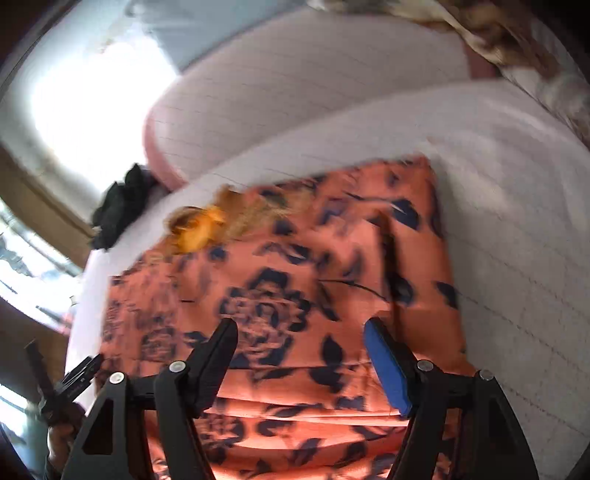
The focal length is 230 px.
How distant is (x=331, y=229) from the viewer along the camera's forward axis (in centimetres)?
15.7

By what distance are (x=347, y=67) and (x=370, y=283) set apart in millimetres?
348

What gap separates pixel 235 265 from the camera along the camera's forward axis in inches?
7.31

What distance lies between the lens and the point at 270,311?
0.146 metres

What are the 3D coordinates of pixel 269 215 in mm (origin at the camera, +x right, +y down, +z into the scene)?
(-27, -42, 210)

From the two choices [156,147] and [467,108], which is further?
[156,147]

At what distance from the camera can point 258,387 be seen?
4.55 inches

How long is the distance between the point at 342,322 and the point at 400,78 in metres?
0.383

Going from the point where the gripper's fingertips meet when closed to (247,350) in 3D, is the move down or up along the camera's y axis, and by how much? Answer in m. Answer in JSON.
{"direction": "down", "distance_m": 0.022}

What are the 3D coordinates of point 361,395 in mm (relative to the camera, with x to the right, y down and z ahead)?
(30, 65, 93)

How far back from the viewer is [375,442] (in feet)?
0.289

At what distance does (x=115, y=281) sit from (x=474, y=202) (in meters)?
0.507

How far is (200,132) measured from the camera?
35.9 cm

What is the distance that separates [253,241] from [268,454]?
164 mm

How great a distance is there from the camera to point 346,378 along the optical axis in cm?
10.2

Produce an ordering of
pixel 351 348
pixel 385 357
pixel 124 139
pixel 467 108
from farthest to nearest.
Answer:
pixel 124 139 → pixel 467 108 → pixel 351 348 → pixel 385 357

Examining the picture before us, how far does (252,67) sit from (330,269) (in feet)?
1.229

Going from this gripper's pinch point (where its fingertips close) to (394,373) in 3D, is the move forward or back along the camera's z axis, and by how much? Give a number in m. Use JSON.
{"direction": "back", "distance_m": 0.058}

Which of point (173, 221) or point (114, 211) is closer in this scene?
point (173, 221)

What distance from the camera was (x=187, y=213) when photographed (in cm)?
28.8

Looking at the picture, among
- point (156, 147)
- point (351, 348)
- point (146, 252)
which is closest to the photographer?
point (351, 348)

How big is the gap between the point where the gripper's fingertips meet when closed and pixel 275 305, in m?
0.024

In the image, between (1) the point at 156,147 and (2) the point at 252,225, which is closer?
(2) the point at 252,225

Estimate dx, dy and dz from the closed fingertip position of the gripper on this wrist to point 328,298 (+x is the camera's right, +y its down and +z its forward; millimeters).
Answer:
(16, -14, 3)

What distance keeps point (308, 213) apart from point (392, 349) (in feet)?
0.424

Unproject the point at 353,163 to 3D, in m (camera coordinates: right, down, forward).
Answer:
(0.056, -0.098, 0.215)

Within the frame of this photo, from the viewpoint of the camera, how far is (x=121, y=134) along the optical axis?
1.627ft
